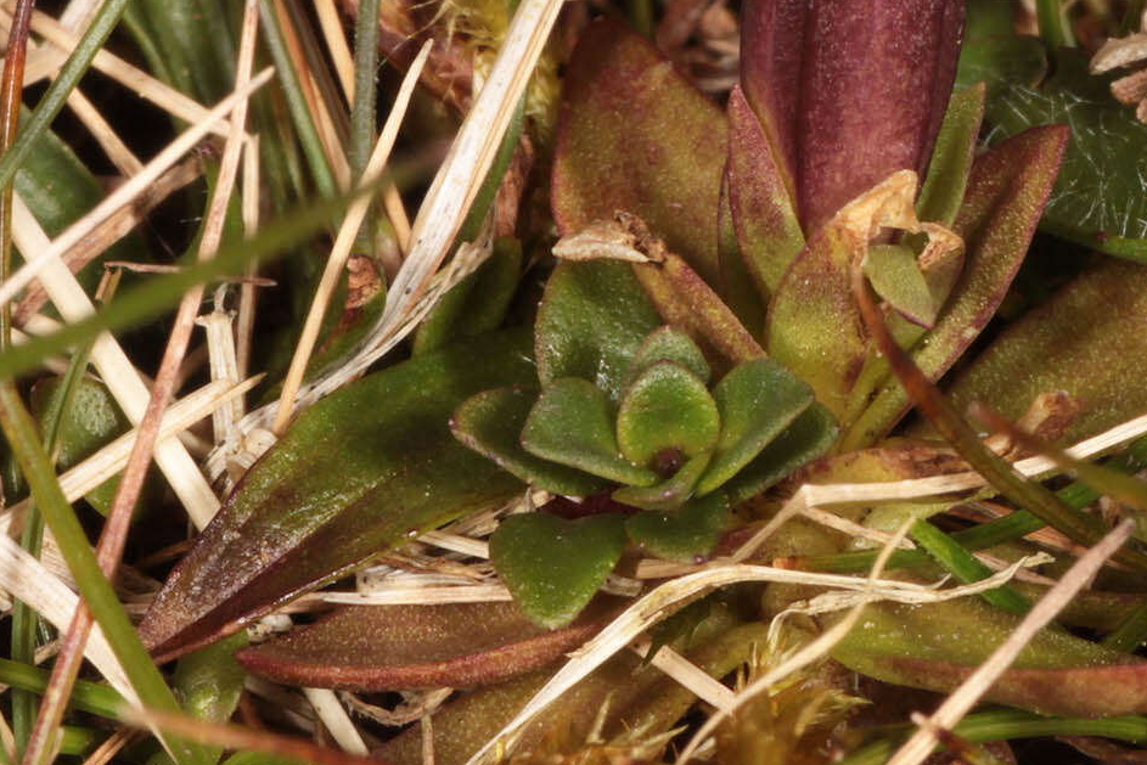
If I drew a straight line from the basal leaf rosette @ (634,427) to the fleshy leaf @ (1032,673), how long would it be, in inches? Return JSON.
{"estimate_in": 0.5}

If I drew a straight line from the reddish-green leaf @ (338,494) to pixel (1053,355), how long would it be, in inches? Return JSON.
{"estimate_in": 0.9}

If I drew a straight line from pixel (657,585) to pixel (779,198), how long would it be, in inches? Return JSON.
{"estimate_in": 0.5}

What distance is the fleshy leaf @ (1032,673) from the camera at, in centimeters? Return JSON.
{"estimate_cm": 7.9}

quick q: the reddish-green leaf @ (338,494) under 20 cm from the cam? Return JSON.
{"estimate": true}

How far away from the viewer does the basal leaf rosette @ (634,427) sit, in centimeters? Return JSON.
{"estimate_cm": 8.2}

